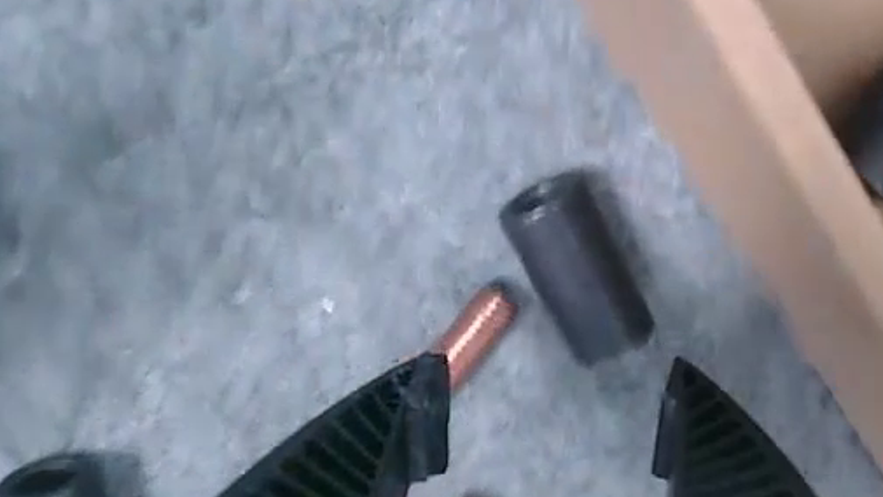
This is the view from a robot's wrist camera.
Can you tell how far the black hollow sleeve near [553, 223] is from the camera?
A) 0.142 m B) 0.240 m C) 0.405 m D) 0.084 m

A) 0.142 m

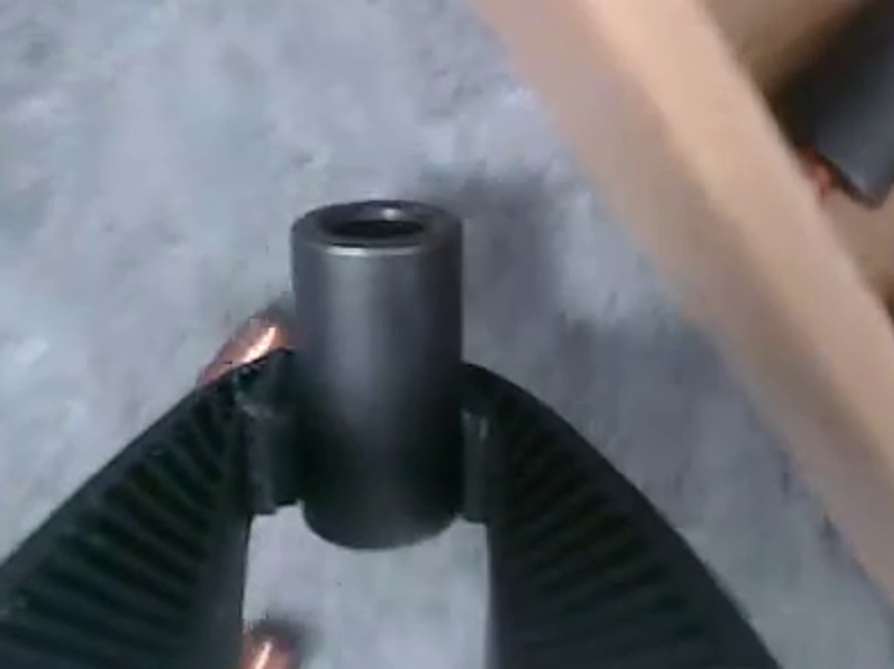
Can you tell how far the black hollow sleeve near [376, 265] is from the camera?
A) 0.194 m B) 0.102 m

B) 0.102 m

